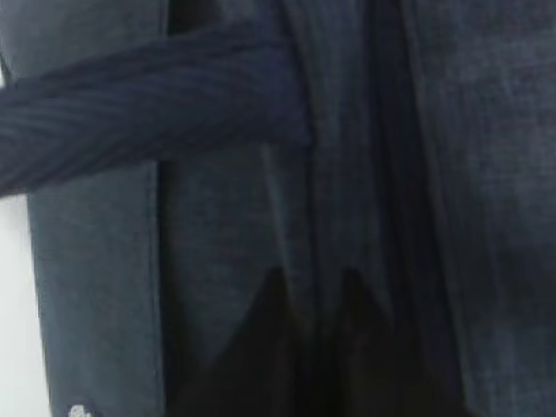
<question>how far behind the point at 293,394, depth-wise, is the point at 21,319?
[A] 6.1 cm
[B] 9.4 cm
[C] 22.1 cm
[D] 14.4 cm</question>
<answer>[C] 22.1 cm</answer>
<question>Checking: how far is the point at 281,405 from my camera right now?
[A] 8.1 cm
[B] 14.4 cm</question>
<answer>[A] 8.1 cm</answer>
<question>Depth estimate for the point at 330,364, please.
[A] 9.6 cm
[B] 6.6 cm</question>
<answer>[A] 9.6 cm</answer>
<question>How far does the point at 19,335 lie from the point of view of this shot?
[A] 16.8 cm
[B] 30.8 cm
[C] 9.1 cm
[D] 56.7 cm</question>
<answer>[B] 30.8 cm</answer>
<question>Which sits in front relative to the camera, the point at 434,104 or the point at 281,376?
[A] the point at 434,104
[B] the point at 281,376</question>
<answer>[B] the point at 281,376</answer>
<question>Could you work out the distance between the point at 19,335 and the point at 434,104?
[A] 55.0 cm
[B] 25.5 cm</question>
<answer>[B] 25.5 cm</answer>
